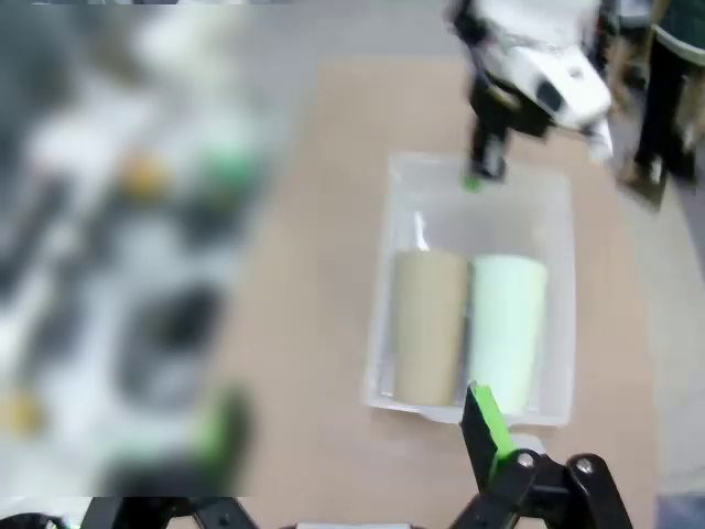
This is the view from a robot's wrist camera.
| the point at 364,185 camera depth | 0.624 metres |
| less depth (the point at 160,496 vs the point at 392,422) | the point at 160,496 |
| the point at 619,98 distance from the point at 377,328 | 2.520 metres |
| camera range to the point at 288,452 | 0.429 metres |
| estimated 3D distance, the point at 160,496 to the point at 364,185 | 0.583 metres |
| measured depth of the point at 377,328 | 0.490 metres |
